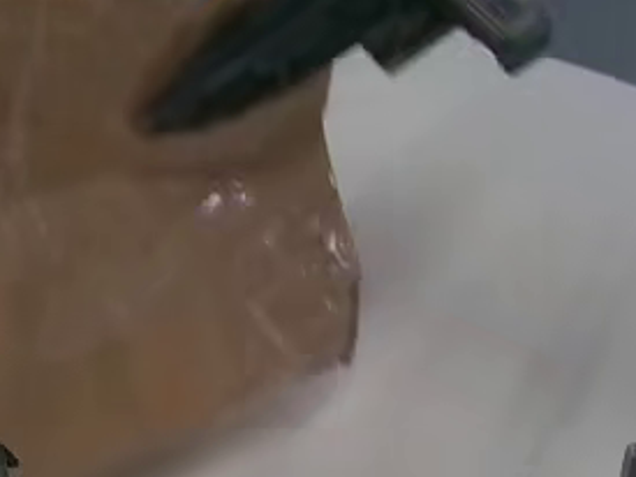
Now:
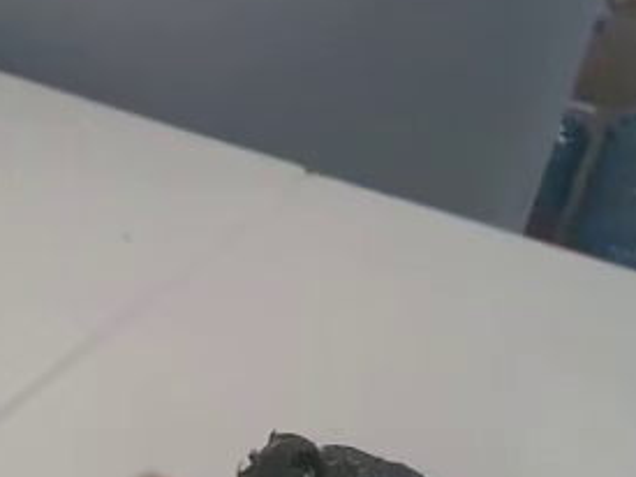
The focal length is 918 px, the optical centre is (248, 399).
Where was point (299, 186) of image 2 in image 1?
hidden
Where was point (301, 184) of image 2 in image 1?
hidden
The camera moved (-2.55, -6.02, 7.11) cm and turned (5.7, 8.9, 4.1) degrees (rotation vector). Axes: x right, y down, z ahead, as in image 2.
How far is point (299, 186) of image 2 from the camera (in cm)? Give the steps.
Match in image 1: hidden, so can't triangulate
Depth by eye: about 63.1 cm
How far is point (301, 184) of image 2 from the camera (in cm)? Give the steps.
Match in image 1: hidden, so can't triangulate
Depth by eye: about 63.5 cm
